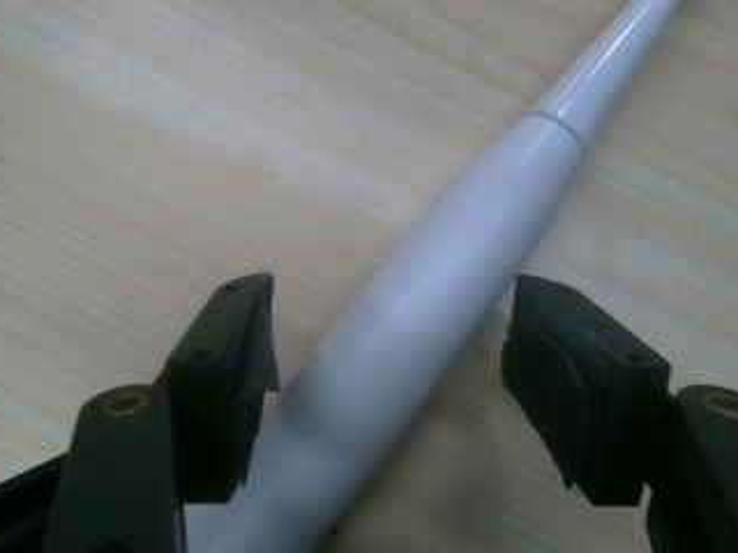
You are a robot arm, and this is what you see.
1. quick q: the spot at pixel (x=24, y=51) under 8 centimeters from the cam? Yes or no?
No
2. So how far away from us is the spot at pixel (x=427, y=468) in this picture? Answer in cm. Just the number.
12.3
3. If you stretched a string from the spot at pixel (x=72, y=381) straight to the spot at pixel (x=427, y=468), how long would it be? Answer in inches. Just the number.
3.7
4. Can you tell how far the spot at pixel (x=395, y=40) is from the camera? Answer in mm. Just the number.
135
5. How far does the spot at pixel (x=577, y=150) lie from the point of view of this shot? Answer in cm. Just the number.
12.7
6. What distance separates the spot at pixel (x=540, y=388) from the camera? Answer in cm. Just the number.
8.6
